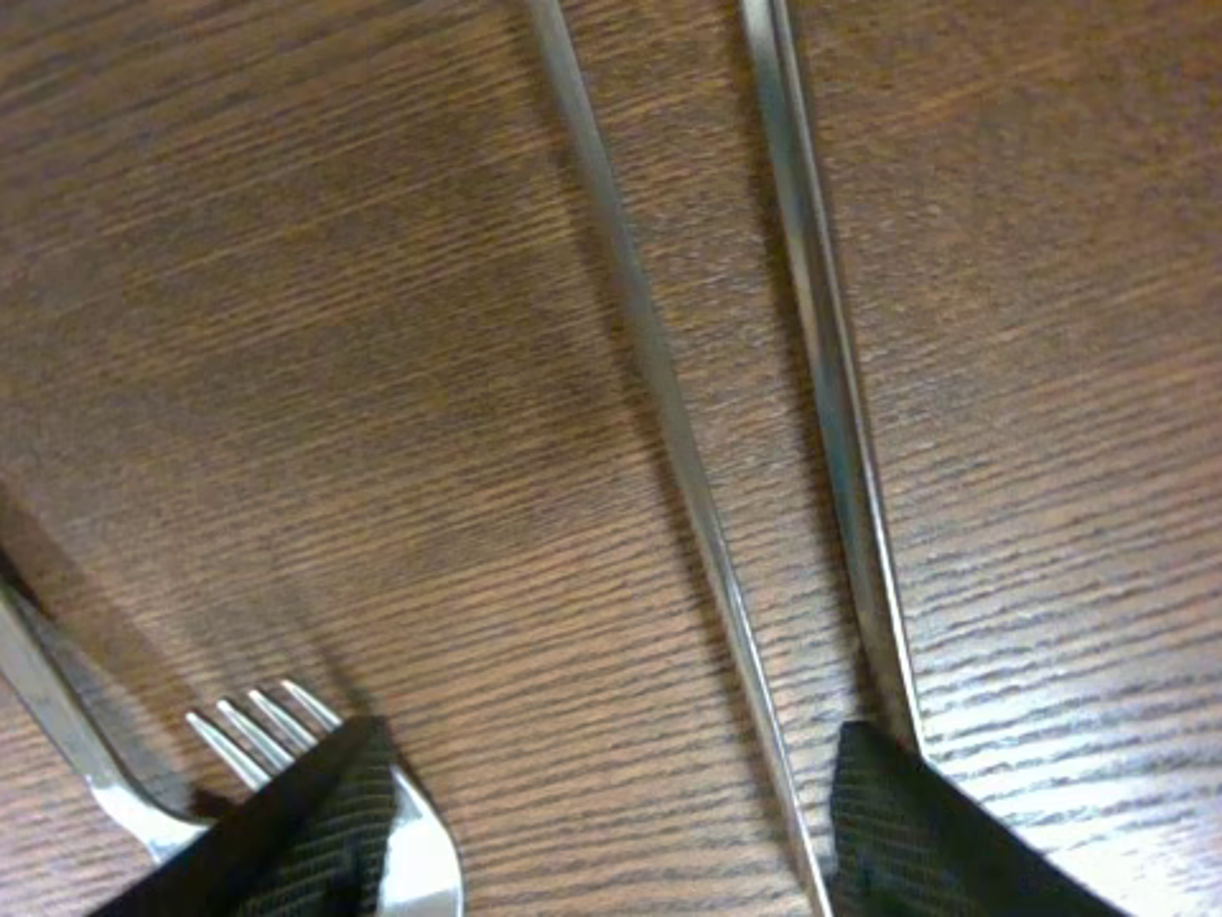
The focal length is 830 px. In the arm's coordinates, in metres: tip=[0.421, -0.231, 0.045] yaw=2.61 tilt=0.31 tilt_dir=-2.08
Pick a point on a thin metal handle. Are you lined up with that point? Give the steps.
Thin metal handle: pixel (663, 388)
Spot straight below the gripper: (606, 617)
Gap right in the image: about 0.010 m
Gap up in the image: about 0.041 m
Image right, in the arm's axes = (cos(yaw), sin(yaw)) = (cos(2.61), sin(2.61)) = (-0.862, 0.507)
Image up, in the arm's axes = (-sin(yaw), cos(yaw)) = (-0.507, -0.862)
Move = gap right * image right + gap up * image up = 0.010 * (-0.862, 0.507) + 0.041 * (-0.507, -0.862) = (-0.029, -0.030) m
Goal = tip + move = (0.421, -0.231) + (-0.029, -0.030) = (0.392, -0.261) m
Distance to move = sqrt((-0.029)^2 + (-0.030)^2) = 0.042 m
Lined up (within 0.02 m)? 0.042 >= 0.02, so no
